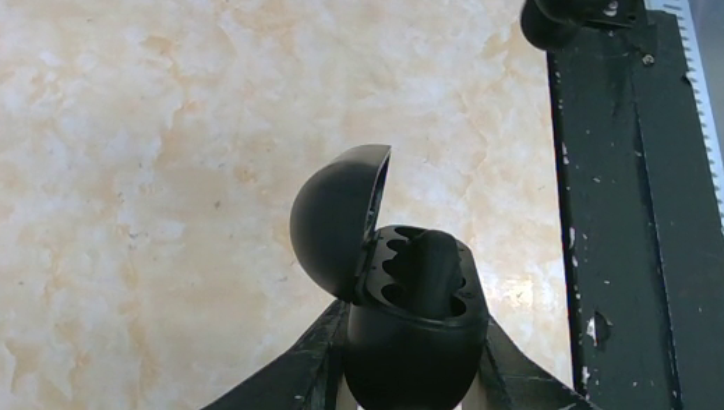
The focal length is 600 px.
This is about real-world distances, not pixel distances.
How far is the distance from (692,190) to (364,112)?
9.53 inches

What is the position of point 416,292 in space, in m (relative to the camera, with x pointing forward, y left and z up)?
(0.096, -0.009, -0.014)

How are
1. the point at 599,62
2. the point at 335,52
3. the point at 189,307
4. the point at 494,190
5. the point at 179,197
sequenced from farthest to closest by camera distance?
the point at 599,62, the point at 335,52, the point at 494,190, the point at 179,197, the point at 189,307

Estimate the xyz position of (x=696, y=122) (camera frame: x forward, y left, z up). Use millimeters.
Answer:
(449, -258, 64)

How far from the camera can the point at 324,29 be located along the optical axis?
44.4cm

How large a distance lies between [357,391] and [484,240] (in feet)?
0.966

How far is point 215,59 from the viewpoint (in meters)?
0.419

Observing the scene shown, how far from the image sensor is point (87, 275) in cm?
34.2

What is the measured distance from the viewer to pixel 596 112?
0.442 metres

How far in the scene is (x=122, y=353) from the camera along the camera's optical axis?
325 millimetres

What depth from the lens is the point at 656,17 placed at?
493mm

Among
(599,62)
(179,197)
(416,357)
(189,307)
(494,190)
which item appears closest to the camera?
(416,357)

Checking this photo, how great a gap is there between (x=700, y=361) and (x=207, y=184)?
32.8 centimetres

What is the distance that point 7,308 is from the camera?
1.079 feet

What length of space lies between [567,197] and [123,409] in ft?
0.990

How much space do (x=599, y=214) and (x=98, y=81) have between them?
33.9cm

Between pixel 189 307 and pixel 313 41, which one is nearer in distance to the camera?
pixel 189 307

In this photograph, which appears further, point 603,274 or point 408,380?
point 603,274

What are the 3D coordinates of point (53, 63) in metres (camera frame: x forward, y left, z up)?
(0.400, 0.194, 0.089)

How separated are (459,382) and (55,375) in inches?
11.27

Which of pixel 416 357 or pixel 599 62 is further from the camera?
pixel 599 62

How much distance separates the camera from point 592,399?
345 mm

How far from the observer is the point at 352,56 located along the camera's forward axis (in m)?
0.436
